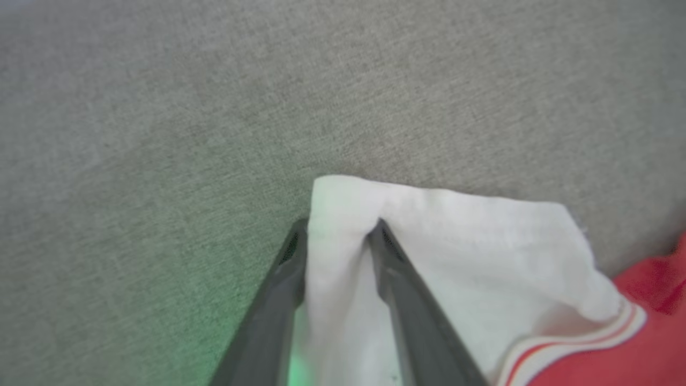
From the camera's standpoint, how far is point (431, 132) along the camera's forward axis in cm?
11.0

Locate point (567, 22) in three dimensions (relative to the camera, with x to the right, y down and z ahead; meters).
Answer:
(0.105, -0.073, 0.112)

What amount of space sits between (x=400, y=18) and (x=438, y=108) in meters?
0.04

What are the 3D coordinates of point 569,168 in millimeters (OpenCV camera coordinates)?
(105, -7, 114)

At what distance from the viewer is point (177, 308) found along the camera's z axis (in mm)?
104

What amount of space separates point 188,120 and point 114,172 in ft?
0.12

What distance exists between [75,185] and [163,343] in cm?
7.3

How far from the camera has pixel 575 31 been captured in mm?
112

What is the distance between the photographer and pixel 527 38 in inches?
4.34

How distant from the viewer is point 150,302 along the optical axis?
0.10m

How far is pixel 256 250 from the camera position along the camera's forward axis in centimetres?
10.6

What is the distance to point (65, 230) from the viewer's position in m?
0.10

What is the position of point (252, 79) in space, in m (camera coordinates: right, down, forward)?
(-0.034, -0.042, 0.106)

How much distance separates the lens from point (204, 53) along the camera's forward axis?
0.342ft

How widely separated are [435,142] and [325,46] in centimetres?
6.1

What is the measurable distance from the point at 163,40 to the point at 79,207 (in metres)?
0.07

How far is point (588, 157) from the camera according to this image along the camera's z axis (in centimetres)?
11.4

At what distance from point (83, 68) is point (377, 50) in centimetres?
11.9
